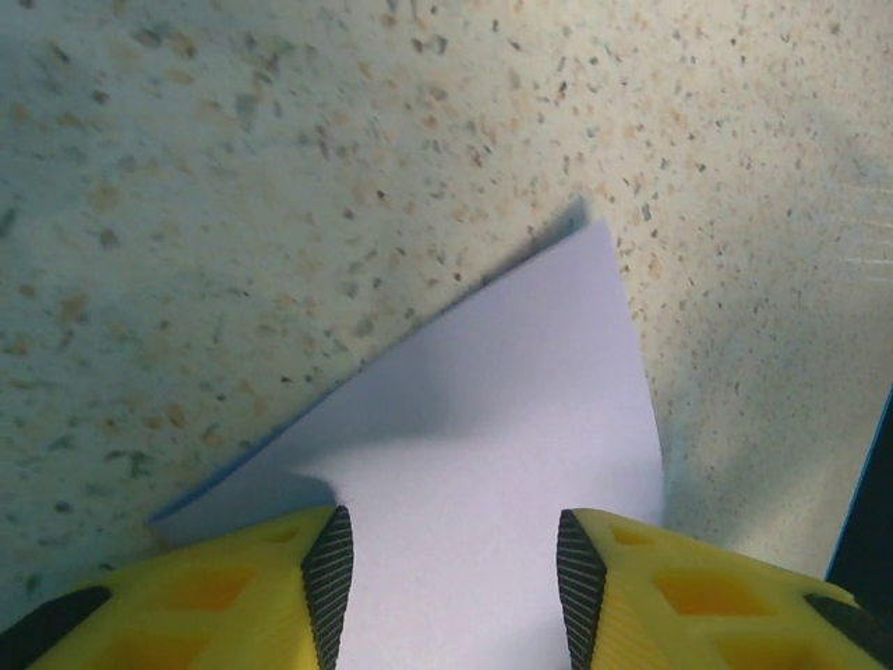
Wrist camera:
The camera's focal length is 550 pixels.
Q1. lateral delta fingertips to the sheet at <489, 419>
Answer in centimeters.
A1. 0.7 cm right, approximately.

Q2. How much more must the gripper move forward for its fingers to be level with the sheet at <489, 419> (centimeters)?
A2. 2.7 cm.

Q3. Based on the wrist camera, what up or down move of the end effector aligns it with the sheet at <489, 419> (centimeters)?
A3. 0.4 cm up in the wrist view.

